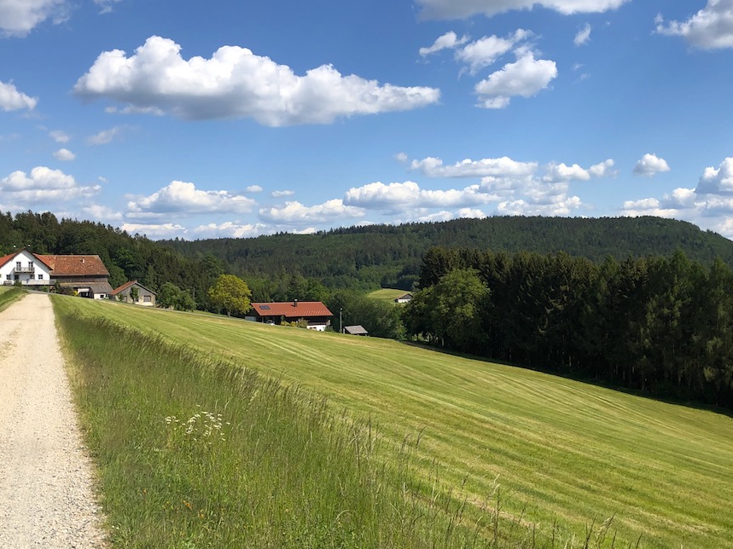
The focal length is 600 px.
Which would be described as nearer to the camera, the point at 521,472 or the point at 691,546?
the point at 691,546

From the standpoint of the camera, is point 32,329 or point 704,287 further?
point 704,287

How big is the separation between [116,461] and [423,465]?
570 centimetres

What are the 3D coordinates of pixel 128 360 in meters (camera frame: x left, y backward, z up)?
(6.35, -16.38, -2.31)

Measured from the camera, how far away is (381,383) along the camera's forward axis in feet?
79.6

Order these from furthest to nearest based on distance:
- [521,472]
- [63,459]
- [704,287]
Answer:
[704,287] → [521,472] → [63,459]

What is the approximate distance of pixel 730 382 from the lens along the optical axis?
51.4 metres

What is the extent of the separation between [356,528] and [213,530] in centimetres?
137

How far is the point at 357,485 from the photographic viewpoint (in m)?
6.79

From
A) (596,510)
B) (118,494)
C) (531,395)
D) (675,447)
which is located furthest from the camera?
(531,395)

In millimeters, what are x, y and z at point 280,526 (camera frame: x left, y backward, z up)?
(837, -5954, -2477)

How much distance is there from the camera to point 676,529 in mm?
11034

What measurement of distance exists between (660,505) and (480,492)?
4.67 meters

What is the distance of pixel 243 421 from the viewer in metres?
9.59

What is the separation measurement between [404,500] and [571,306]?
6627 cm

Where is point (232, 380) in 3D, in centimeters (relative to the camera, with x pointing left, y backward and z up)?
(292, -1334, -234)

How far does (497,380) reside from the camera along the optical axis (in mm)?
41768

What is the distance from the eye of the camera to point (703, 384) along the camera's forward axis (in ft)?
177

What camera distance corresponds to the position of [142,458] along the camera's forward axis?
8330 millimetres

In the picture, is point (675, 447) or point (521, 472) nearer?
point (521, 472)

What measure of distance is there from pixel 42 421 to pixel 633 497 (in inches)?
472

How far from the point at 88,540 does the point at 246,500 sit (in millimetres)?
1551

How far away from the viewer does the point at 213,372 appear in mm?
14396
